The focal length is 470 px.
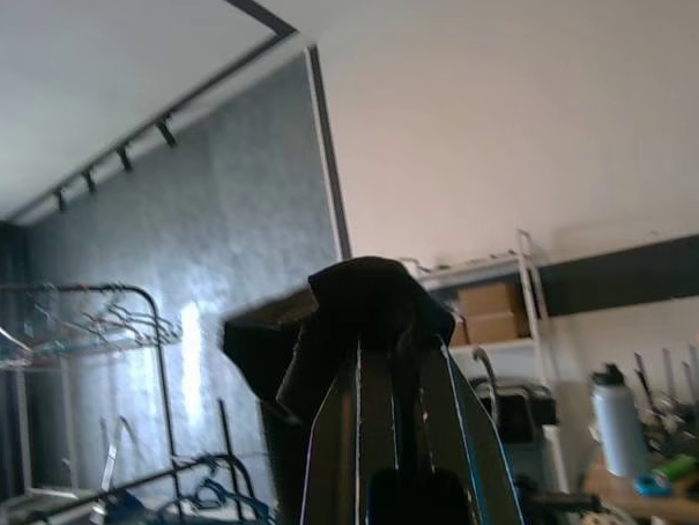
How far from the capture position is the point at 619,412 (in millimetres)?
1058

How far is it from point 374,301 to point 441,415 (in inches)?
1.25

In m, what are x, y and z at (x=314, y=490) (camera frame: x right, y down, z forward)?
(-0.005, 0.033, 0.068)

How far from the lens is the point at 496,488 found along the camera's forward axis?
0.065m

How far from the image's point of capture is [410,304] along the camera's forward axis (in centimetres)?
9.6

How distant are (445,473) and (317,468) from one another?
0.019 metres

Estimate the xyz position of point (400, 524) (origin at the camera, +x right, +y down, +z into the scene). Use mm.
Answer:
(7, 37, 66)

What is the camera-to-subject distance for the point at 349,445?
0.236ft

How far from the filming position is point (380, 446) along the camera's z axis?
0.236 feet

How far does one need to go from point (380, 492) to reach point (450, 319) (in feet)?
0.152

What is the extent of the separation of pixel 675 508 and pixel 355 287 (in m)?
1.170

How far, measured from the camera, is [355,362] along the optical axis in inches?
3.37

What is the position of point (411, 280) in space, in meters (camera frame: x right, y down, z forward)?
(0.014, 0.004, 0.104)

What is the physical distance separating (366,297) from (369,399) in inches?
1.03

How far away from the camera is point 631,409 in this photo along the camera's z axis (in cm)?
105.9

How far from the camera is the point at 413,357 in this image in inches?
3.37

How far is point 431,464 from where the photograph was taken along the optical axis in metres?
0.068

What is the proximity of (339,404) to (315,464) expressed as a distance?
0.011 meters
